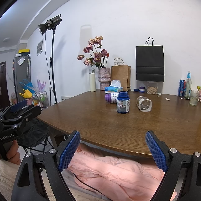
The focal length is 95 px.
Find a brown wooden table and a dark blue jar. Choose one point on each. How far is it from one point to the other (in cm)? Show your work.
Brown wooden table: at (160, 123), depth: about 34.3 cm
Dark blue jar: at (123, 104), depth: about 43.1 cm
Difference in the image plane: about 16.6 cm
Depth difference = 43.1 - 34.3 = 8.8 cm
Straight-line distance = sqrt(difference in the image plane^2 + depth difference^2) = sqrt(16.6^2 + 8.8^2) = 18.8 cm
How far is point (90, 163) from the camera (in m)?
0.244
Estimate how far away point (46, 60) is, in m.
1.386
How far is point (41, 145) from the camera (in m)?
0.998
